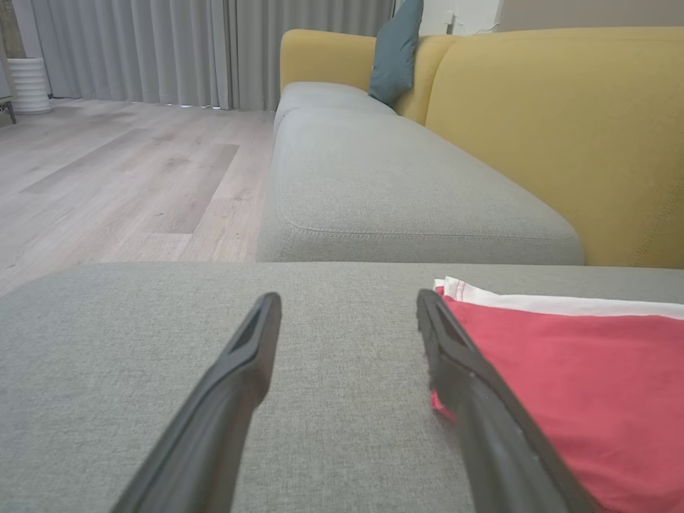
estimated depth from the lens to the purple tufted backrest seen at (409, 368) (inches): Not found.
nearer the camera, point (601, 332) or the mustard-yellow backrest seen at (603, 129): point (601, 332)
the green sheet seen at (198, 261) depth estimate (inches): No green sheet in this image.
